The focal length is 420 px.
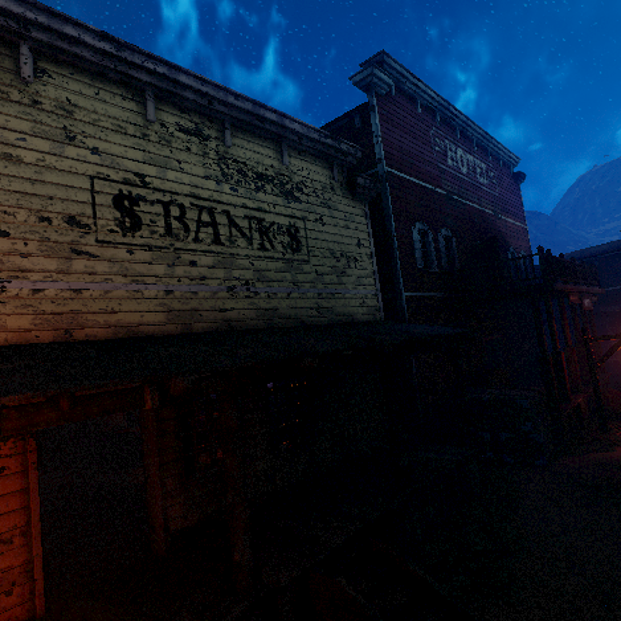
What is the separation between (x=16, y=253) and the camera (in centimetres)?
510

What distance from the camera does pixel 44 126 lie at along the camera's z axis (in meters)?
5.59

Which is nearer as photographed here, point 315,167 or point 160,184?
point 160,184

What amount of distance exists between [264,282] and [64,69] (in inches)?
191

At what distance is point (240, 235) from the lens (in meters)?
8.22

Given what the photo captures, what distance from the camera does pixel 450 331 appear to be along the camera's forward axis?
9750mm

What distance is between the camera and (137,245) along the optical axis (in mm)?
6459

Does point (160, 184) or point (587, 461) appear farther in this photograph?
point (587, 461)

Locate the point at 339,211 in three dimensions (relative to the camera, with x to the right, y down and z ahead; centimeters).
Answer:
(71, -258, 1105)

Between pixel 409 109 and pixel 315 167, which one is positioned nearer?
pixel 315 167

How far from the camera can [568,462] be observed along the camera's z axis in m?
12.0

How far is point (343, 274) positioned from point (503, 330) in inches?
477

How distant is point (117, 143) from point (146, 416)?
4.31 meters

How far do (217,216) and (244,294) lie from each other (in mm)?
1563

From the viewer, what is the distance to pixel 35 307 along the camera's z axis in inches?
204

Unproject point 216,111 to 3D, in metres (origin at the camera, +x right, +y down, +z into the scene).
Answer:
(-1.85, -3.87, 8.03)

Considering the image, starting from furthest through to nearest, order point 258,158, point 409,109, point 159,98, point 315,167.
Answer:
point 409,109 → point 315,167 → point 258,158 → point 159,98

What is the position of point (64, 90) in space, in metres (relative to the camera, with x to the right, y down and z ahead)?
(-3.65, -3.26, 5.86)

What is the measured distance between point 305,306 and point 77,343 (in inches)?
200

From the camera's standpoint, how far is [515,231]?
23.9 m

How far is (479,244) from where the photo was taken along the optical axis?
1865 centimetres

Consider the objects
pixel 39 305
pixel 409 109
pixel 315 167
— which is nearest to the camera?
pixel 39 305

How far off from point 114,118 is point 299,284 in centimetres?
483
